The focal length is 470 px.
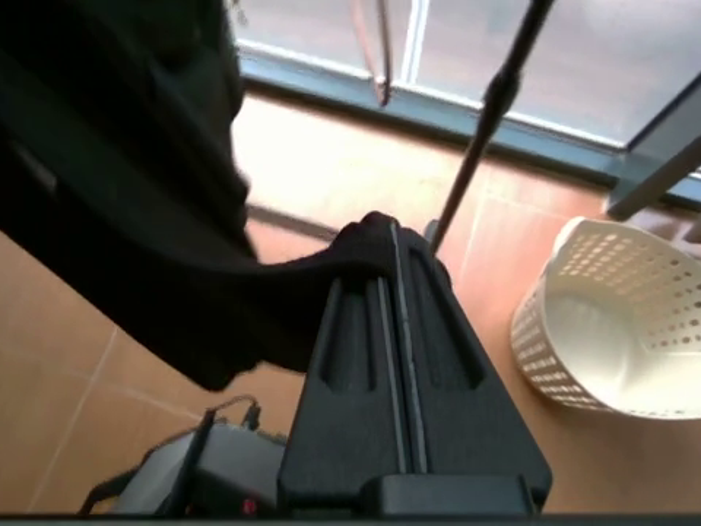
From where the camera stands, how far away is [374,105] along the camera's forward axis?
1240 mm

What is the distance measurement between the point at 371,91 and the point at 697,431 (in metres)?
1.157

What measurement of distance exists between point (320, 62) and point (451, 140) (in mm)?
412

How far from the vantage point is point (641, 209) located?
116.9cm

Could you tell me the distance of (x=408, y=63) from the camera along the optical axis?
1185mm

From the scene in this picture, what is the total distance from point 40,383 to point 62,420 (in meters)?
0.111

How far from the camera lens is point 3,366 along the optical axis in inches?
45.72

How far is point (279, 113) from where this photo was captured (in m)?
1.281

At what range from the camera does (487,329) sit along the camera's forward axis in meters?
1.134

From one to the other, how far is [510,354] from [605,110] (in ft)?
2.064

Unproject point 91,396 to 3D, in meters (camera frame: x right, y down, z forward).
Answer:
(-0.633, 0.327, 1.139)

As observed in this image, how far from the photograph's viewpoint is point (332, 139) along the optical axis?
1262mm

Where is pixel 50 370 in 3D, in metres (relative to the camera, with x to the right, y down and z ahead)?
(-0.747, 0.268, 1.159)

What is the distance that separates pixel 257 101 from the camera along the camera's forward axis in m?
1.292

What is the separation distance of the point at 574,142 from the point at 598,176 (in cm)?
10.4

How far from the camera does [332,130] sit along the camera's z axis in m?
1.269

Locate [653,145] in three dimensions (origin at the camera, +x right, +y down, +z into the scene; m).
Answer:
(0.694, -0.269, 1.074)

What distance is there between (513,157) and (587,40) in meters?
0.331
